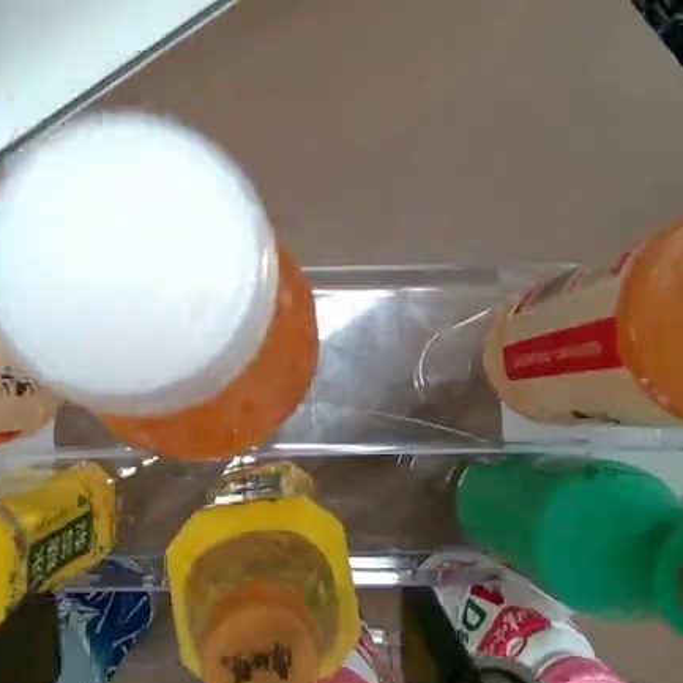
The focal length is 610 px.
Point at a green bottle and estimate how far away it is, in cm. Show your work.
Location: (593, 529)
Opposite edges: (601, 616), (655, 478)
Size in pixels = √((655 − 601)² + (616 − 478)²) = 148 px
Physical size ≈ 5.7 cm
Depth = focal length × physical size ÷ size in pixels = 610 × 5.7 ÷ 148 = 23.5 cm
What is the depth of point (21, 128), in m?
0.476
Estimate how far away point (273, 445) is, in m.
0.273
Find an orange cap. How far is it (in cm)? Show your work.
Location: (261, 639)
Opposite edges: (201, 653), (319, 653)
Size in pixels = 319 − 201 = 118 px
Physical size ≈ 2.6 cm
Depth = focal length × physical size ÷ size in pixels = 610 × 2.6 ÷ 118 = 13.4 cm
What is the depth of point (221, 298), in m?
0.076
